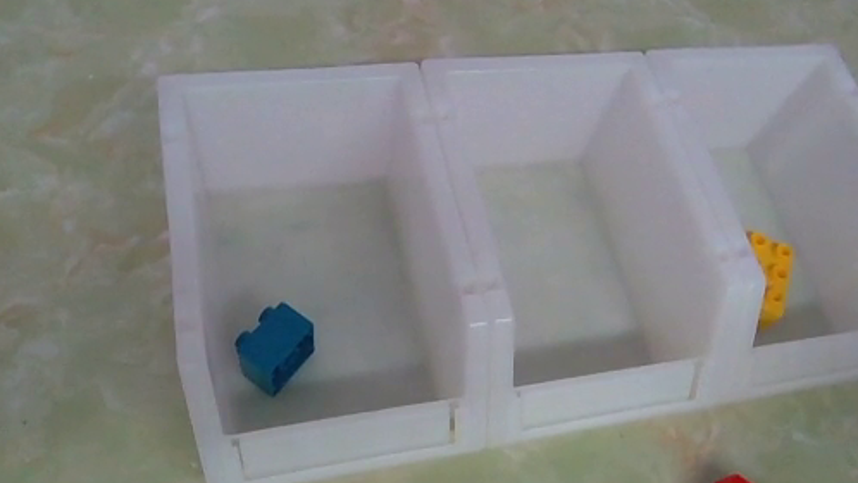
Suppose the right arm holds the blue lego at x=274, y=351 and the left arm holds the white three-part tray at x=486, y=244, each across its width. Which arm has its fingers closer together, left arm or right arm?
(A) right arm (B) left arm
A
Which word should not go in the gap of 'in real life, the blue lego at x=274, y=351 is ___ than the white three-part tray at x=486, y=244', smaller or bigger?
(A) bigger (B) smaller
A
